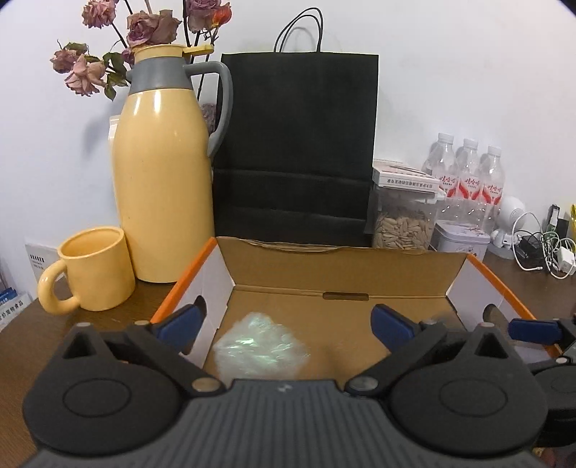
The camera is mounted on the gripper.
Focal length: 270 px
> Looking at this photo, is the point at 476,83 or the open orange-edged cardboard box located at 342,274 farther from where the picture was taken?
the point at 476,83
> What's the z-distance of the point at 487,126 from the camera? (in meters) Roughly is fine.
about 0.42 m
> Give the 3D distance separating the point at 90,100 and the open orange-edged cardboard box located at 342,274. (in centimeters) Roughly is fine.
about 74 cm
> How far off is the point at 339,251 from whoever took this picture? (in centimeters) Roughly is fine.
about 31 cm
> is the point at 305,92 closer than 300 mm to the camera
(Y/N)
N
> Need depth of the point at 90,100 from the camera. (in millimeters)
about 499 mm
